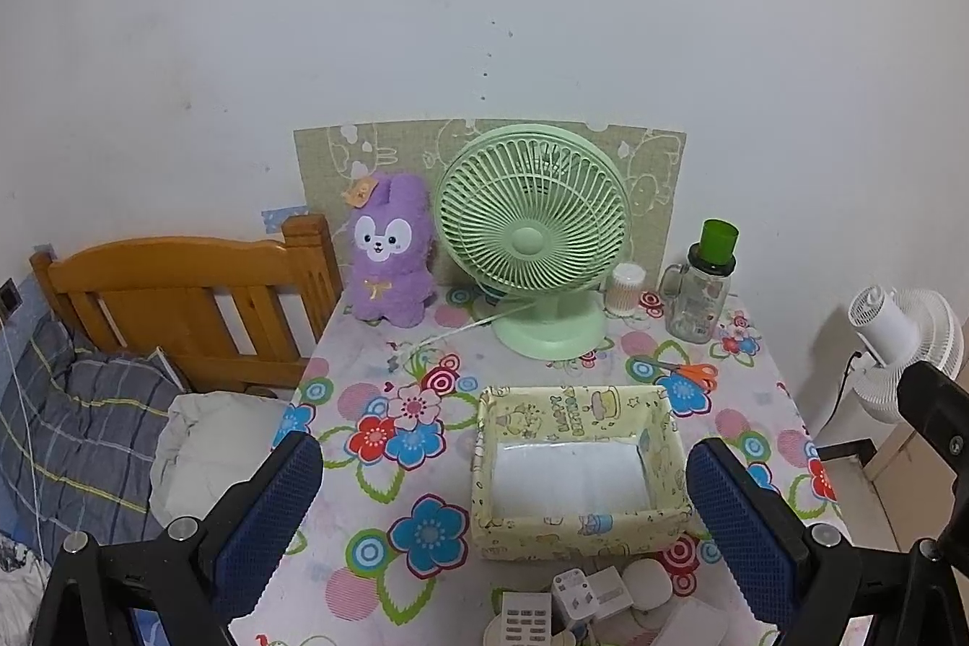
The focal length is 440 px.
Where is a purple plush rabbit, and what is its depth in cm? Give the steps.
Pixel: (390, 284)
Edge pixels: (391, 175), (391, 323)
Span in the image = 323 - 175 = 148 px
True span ~ 22.4 cm
Distance from the camera = focal length * true span / span in the image = 440 * 22.4 / 148 = 66.6 cm
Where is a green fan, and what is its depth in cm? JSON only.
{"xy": [531, 208], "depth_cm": 43.4}
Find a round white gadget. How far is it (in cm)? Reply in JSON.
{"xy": [647, 580], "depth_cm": 35.3}
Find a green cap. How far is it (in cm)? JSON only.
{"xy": [719, 235], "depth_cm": 54.2}
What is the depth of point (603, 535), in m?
0.34
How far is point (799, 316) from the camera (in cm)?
79.6
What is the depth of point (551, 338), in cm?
62.7
